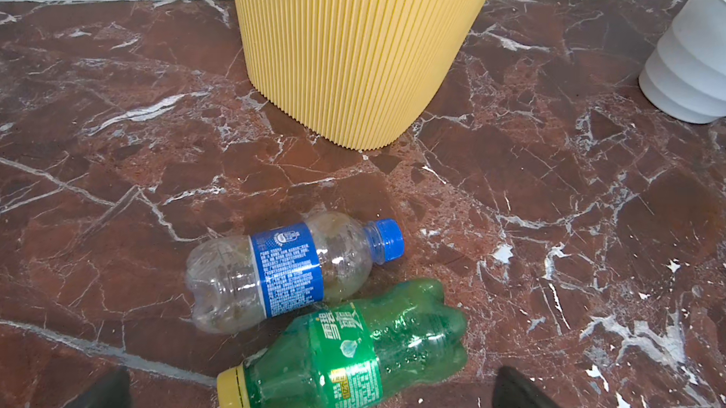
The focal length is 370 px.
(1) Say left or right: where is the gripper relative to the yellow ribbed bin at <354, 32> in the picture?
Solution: left
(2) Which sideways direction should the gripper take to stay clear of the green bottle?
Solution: left
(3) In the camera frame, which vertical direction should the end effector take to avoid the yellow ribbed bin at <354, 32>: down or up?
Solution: down
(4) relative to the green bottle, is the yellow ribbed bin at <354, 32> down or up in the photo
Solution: up
